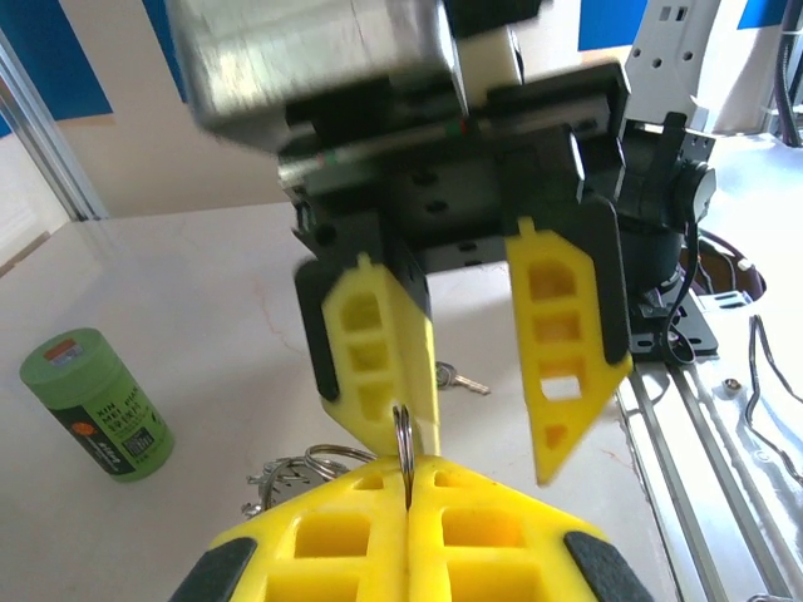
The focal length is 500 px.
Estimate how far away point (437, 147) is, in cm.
12.3
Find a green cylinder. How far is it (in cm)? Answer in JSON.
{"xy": [77, 375], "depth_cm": 29.7}
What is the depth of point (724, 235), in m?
0.480
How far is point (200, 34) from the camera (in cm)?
7.4
